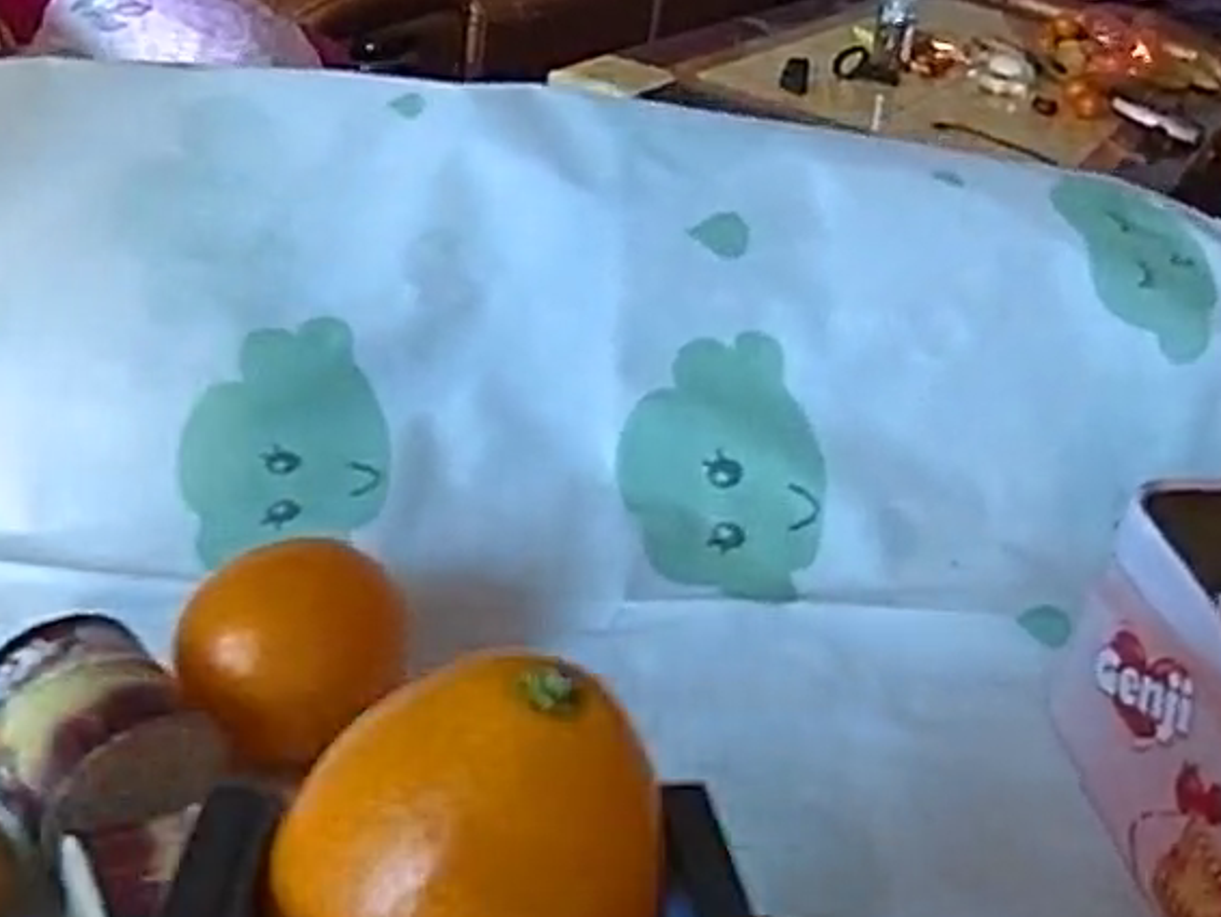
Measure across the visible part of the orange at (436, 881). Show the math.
Real span ≈ 3.1 cm
Opposite edges: (268, 881), (659, 881)
Apparent span = 659 - 268 = 391 px
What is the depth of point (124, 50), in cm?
122.7
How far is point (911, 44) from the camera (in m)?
1.825
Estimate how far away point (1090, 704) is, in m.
0.220
